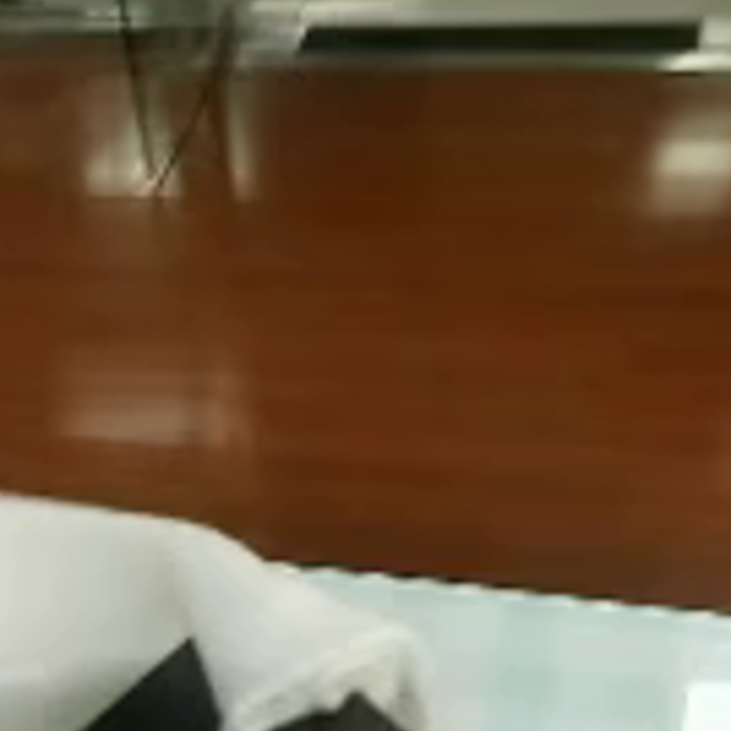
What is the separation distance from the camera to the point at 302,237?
2.681 m

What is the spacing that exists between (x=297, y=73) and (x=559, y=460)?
150.1 cm

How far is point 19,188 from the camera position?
9.405 feet

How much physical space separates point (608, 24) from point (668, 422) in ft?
4.947

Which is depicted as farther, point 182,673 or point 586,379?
point 586,379

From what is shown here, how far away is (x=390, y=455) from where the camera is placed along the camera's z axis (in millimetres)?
2150

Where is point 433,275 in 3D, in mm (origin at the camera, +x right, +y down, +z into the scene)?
(135, -180, 2552)

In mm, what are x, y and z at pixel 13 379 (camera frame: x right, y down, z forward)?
(-674, 25, 2345)

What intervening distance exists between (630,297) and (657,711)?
5.649 feet

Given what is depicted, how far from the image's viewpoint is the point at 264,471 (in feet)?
6.974

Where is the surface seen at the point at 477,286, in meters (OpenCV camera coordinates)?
(0.218, -0.156, 2.518)

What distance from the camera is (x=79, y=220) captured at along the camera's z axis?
2756 mm

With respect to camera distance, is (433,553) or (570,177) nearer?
(433,553)

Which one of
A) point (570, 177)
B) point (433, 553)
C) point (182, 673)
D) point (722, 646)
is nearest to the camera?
point (182, 673)

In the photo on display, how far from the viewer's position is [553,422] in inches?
86.57

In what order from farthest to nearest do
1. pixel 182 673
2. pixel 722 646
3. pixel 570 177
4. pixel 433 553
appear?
pixel 570 177 → pixel 433 553 → pixel 722 646 → pixel 182 673

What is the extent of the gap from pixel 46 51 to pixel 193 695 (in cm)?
342.5

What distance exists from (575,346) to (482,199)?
1.728ft

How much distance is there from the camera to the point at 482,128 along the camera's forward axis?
297.5 centimetres

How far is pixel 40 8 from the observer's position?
3.402 metres

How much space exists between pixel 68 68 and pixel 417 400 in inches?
62.87

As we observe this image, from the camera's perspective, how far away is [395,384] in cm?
230.0
